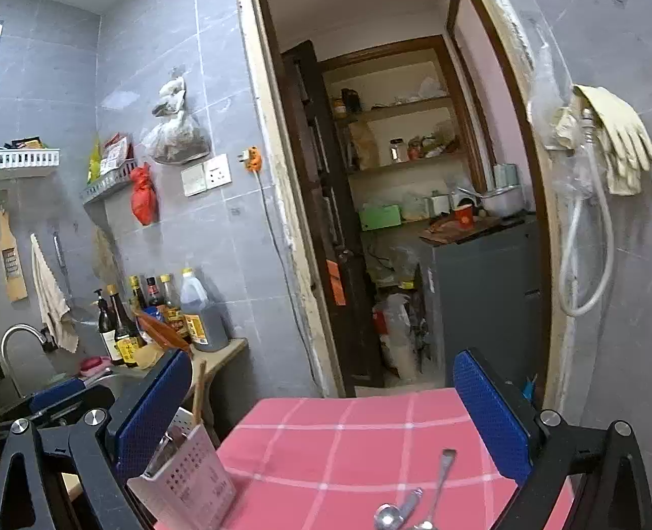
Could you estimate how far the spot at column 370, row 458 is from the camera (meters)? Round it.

Its depth is about 0.35 m.

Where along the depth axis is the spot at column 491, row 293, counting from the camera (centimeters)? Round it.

That's 105 cm.

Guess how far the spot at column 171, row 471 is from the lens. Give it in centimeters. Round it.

Somewhere near 24 cm.

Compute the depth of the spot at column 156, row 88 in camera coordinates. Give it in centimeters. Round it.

Estimated at 82 cm.

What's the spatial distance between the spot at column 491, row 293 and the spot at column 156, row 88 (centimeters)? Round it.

Estimated: 140 cm.

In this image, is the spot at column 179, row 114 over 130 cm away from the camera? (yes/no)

no

